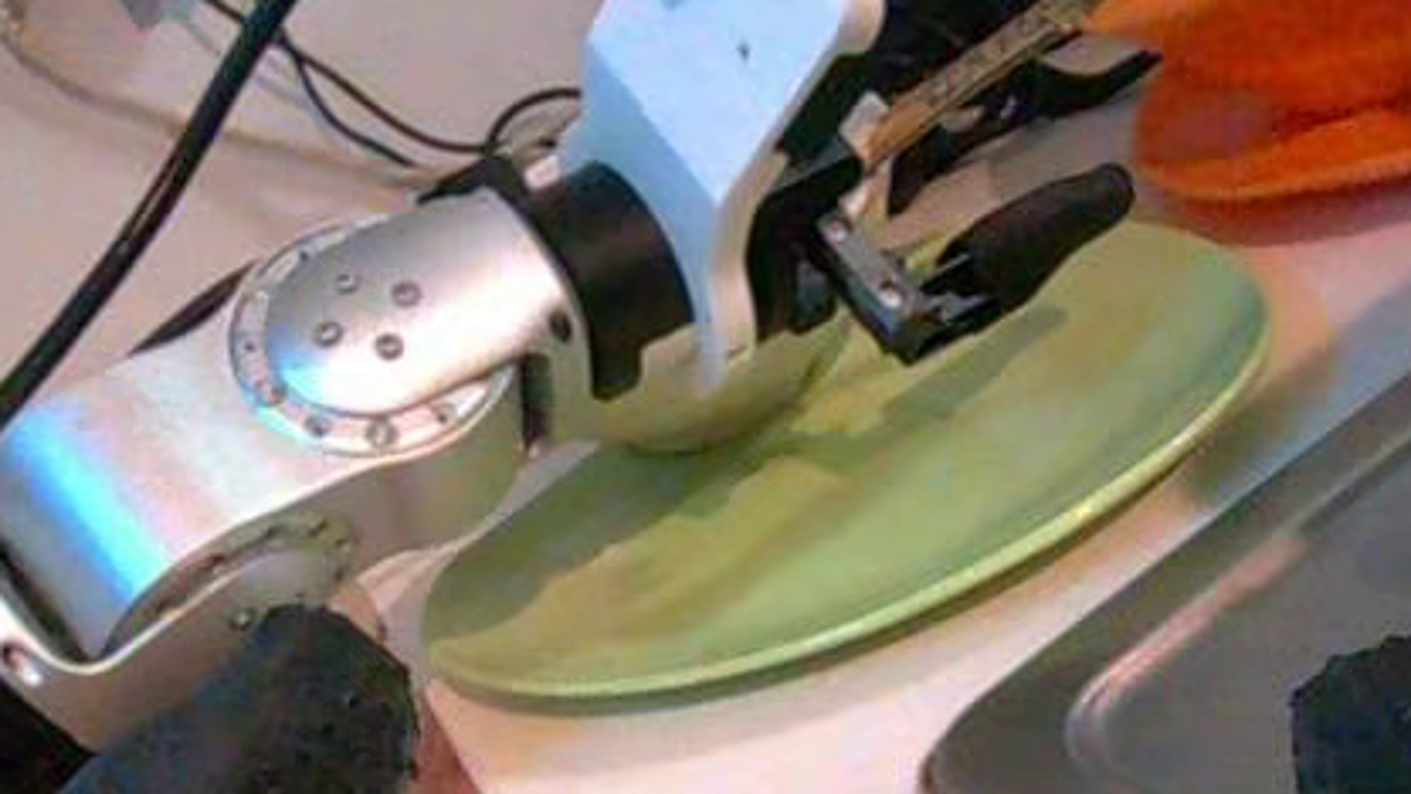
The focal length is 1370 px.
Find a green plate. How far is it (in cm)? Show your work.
Location: (734, 561)
Opposite edges: (441, 678), (1264, 309)
Size in pixels = √((1264 - 441)² + (678 - 309)²) = 902 px
Physical size ≈ 21.7 cm
Distance = focal length · physical size / size in pixels = 1370 · 21.7 / 902 = 33.0 cm
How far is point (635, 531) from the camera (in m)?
0.38
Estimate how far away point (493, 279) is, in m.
0.26
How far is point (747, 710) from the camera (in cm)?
29.3
